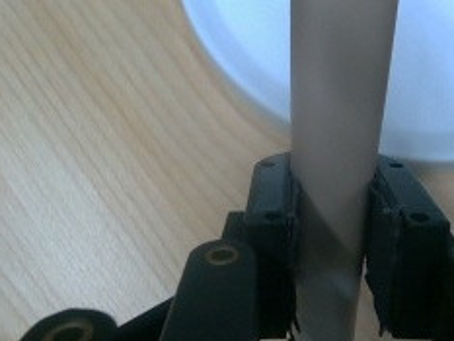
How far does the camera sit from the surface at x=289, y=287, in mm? About 79 millimetres.
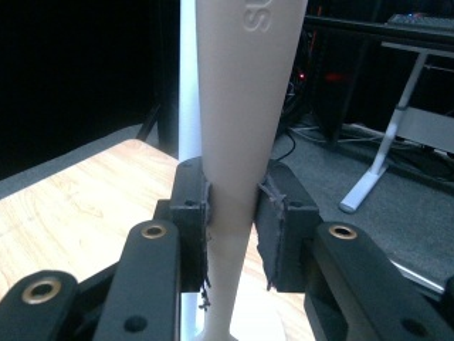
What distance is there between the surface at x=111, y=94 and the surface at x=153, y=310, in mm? About 1715 millimetres.
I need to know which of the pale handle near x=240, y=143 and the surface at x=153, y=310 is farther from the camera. The pale handle near x=240, y=143.
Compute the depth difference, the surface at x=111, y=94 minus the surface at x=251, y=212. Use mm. About 1499 millimetres.
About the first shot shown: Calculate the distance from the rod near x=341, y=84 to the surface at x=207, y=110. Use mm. About 108 millimetres.
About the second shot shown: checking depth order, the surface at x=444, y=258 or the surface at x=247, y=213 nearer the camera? The surface at x=247, y=213.
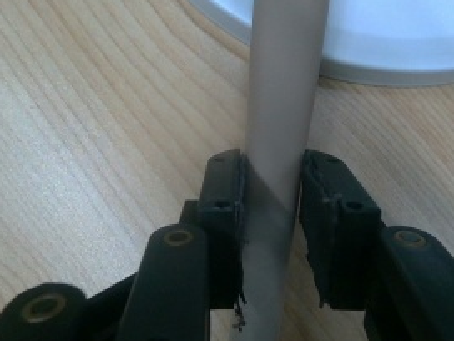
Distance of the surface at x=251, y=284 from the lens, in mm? About 97 millimetres.
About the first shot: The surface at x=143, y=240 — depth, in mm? About 164 millimetres.
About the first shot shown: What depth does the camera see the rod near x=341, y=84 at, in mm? About 73 millimetres.
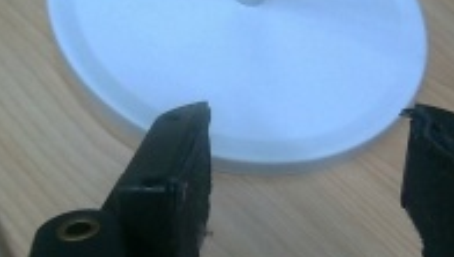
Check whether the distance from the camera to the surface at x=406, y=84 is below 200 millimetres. No.
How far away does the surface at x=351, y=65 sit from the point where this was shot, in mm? About 262 millimetres.
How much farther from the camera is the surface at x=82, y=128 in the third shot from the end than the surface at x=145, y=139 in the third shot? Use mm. 1413 millimetres.
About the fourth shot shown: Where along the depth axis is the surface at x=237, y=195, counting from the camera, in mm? About 226 millimetres.
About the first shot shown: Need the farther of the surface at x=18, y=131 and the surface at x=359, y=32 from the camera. The surface at x=18, y=131.
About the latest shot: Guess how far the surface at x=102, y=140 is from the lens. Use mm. About 230 millimetres.
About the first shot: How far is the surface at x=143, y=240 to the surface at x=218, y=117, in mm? About 57 millimetres.
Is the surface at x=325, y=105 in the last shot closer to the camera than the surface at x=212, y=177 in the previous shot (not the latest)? No.
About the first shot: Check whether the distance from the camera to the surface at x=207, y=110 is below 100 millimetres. No.
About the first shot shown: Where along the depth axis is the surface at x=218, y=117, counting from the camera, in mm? About 176 millimetres.
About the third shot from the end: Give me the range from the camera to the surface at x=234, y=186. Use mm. About 88 millimetres.
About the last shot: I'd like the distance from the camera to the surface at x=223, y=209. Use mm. About 222 millimetres.
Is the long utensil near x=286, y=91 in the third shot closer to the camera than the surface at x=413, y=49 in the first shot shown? Yes.
